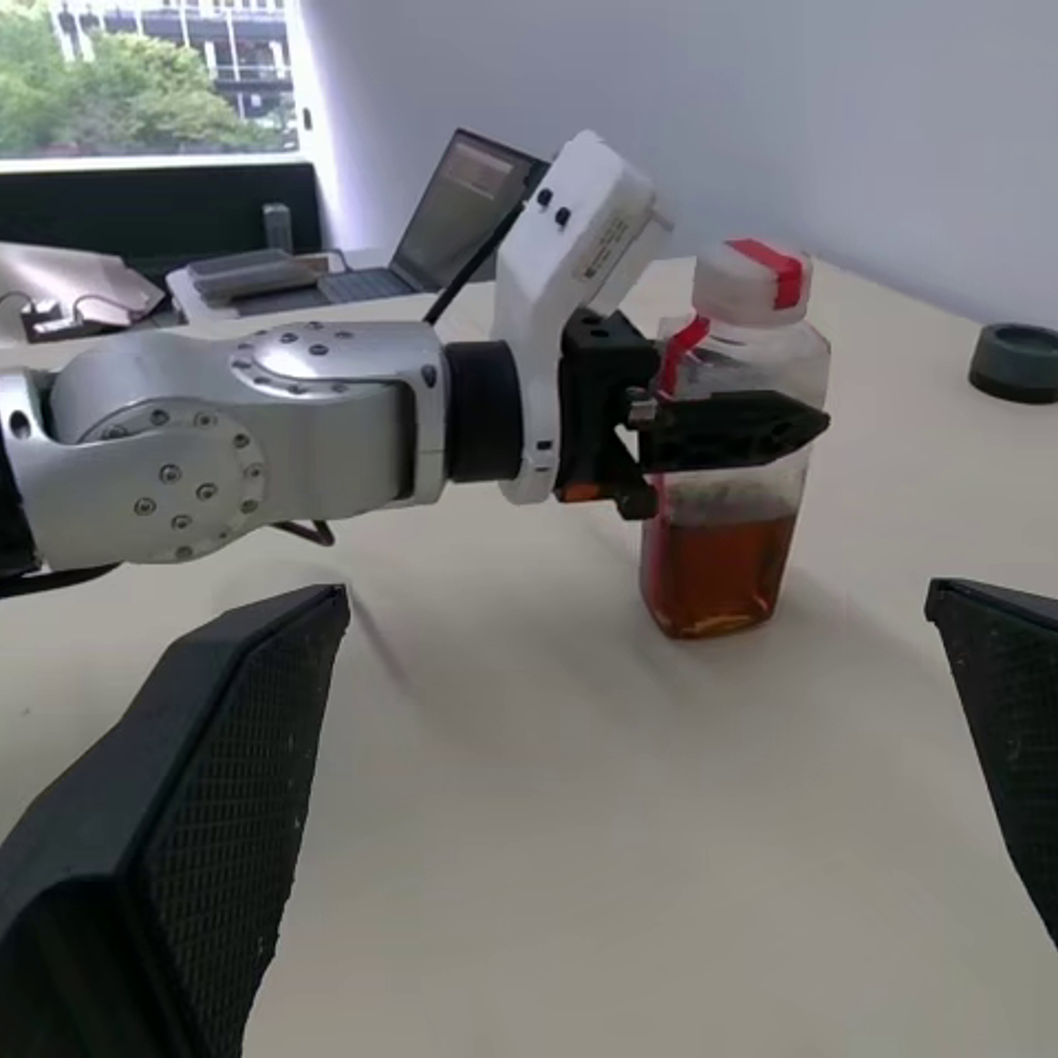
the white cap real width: 43 mm
